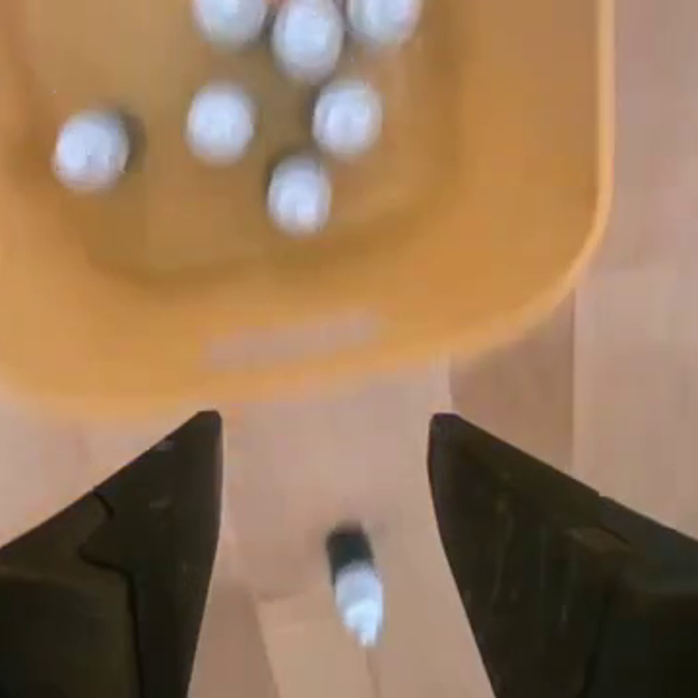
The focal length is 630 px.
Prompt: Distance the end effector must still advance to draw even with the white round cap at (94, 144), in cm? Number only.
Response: 7

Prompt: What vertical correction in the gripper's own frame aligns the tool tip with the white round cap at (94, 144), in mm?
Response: up: 48

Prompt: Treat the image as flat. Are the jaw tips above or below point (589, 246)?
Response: Below

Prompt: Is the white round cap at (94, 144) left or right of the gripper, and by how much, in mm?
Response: left: 55

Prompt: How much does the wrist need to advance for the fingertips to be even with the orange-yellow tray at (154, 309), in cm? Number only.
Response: 8

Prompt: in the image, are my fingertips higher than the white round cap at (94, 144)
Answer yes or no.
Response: No

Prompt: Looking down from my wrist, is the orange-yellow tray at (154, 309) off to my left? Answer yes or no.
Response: Yes

